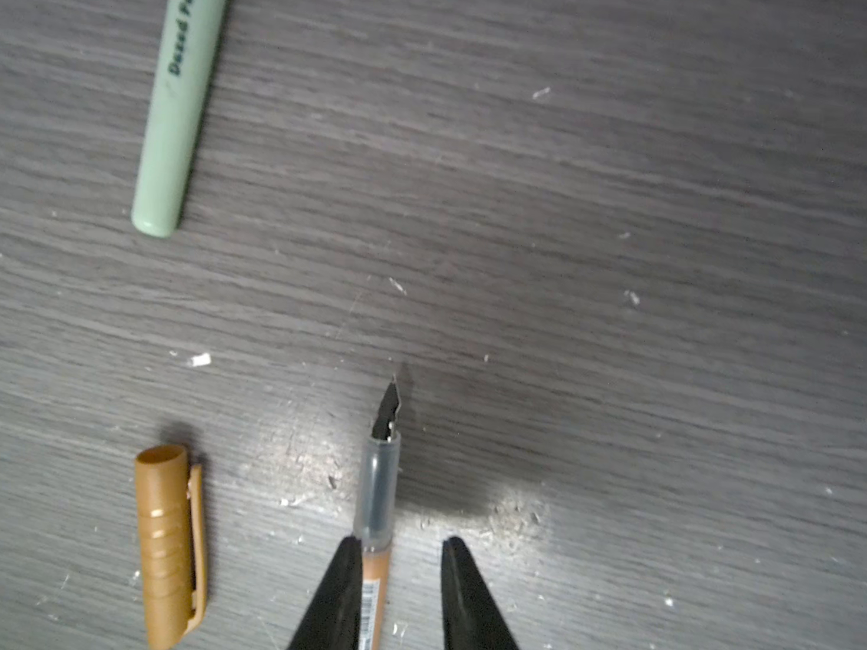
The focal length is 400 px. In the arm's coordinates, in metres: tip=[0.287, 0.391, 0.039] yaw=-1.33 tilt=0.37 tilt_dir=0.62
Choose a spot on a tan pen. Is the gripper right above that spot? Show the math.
Tan pen: pixel (384, 447)
Going straight down, the gripper lands at: (410, 502)
Gap right in the picture ~ -0.006 m
Gap up in the picture ~ 0.019 m
Picture right, in the arm's axes = (cos(yaw), sin(yaw)) = (cos(-1.33), sin(-1.33)) = (0.238, -0.971)
Picture up, in the arm's axes = (-sin(yaw), cos(yaw)) = (0.971, 0.238)
Move = gap right * picture right + gap up * picture up = -0.006 * (0.238, -0.971) + 0.019 * (0.971, 0.238) = (0.017, 0.010) m
Target = tip + move = (0.287, 0.391) + (0.017, 0.010) = (0.304, 0.401) m
Distance to move = sqrt(0.017**2 + 0.010**2) = 0.01972 m
Lined up (within 0.02 m)? 0.01972 < 0.02, so yes
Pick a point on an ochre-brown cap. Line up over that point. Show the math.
Ochre-brown cap: pixel (168, 481)
Going straight down, the gripper lands at: (410, 502)
Gap right in the picture ~ -0.067 m
Gap up in the picture ~ 0.007 m
Picture right, in the arm's axes = (cos(yaw), sin(yaw)) = (cos(-1.33), sin(-1.33)) = (0.238, -0.971)
Picture up, in the arm's axes = (-sin(yaw), cos(yaw)) = (0.971, 0.238)
Move = gap right * picture right + gap up * picture up = -0.067 * (0.238, -0.971) + 0.007 * (0.971, 0.238) = (-0.009, 0.067) m
Target = tip + move = (0.287, 0.391) + (-0.009, 0.067) = (0.278, 0.458) m
Distance to move = sqrt((-0.009)**2 + 0.067**2) = 0.068 m
Already lined up (within 0.02 m)? 0.068 >= 0.02, so no
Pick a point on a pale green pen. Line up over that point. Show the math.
Pale green pen: pixel (176, 151)
Going straight down, the gripper lands at: (410, 502)
Gap right in the picture ~ -0.059 m
Gap up in the picture ~ 0.092 m
Picture right, in the arm's axes = (cos(yaw), sin(yaw)) = (cos(-1.33), sin(-1.33)) = (0.238, -0.971)
Picture up, in the arm's axes = (-sin(yaw), cos(yaw)) = (0.971, 0.238)
Move = gap right * picture right + gap up * picture up = -0.059 * (0.238, -0.971) + 0.092 * (0.971, 0.238) = (0.075, 0.079) m
Target = tip + move = (0.287, 0.391) + (0.075, 0.079) = (0.362, 0.470) m
Distance to move = sqrt(0.075**2 + 0.079**2) = 0.109 m
Already lined up (within 0.02 m)? 0.109 >= 0.02, so no
